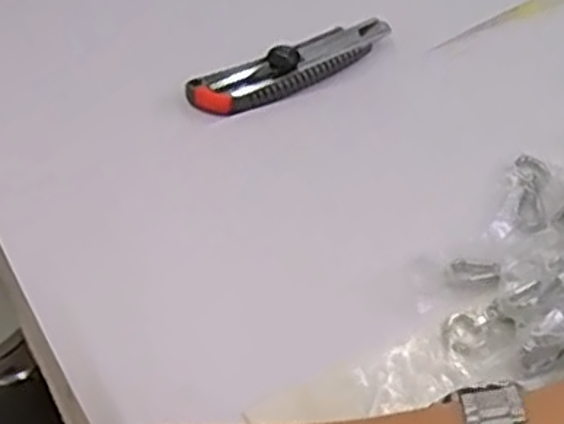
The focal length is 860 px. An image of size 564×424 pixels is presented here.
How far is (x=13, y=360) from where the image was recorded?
801 millimetres

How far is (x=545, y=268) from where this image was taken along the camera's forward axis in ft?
1.491

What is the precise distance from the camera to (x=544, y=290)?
44.1cm

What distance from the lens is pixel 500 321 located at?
444 millimetres

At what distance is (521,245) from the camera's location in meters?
0.471

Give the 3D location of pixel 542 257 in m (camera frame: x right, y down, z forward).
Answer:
(0.142, 0.025, 0.462)

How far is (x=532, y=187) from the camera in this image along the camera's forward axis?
1.695ft

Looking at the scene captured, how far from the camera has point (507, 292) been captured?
1.478 ft

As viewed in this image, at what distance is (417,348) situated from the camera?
0.436 metres

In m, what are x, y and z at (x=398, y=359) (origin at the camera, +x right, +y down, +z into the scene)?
(0.060, 0.075, 0.431)

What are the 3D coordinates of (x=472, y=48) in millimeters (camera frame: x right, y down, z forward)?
(136, -116, 616)

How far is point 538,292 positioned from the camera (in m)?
0.442
